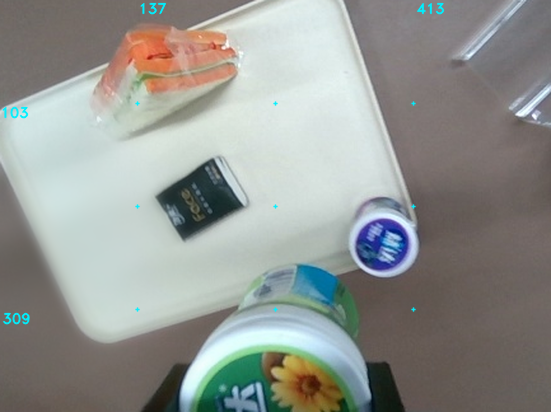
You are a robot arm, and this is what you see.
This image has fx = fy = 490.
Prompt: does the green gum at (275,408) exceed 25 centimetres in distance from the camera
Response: no

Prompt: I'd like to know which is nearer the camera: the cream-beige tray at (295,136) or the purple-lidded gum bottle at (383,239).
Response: the purple-lidded gum bottle

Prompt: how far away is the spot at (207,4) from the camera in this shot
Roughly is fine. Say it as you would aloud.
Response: forty-six centimetres

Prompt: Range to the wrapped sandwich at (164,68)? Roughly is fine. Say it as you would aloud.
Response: thirty-nine centimetres

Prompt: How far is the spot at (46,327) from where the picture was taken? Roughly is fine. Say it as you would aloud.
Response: fifty-seven centimetres

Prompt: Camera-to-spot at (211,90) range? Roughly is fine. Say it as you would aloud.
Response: forty-seven centimetres

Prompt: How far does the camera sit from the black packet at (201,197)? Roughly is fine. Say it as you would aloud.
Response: forty-seven centimetres

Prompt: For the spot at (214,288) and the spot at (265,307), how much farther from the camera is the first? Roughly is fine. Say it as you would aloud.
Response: thirty-seven centimetres

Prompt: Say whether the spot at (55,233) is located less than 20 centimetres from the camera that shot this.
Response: no

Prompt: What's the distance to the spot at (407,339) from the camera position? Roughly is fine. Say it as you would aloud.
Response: forty-nine centimetres

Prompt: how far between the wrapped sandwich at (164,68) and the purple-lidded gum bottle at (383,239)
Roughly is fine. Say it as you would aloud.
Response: twenty-two centimetres

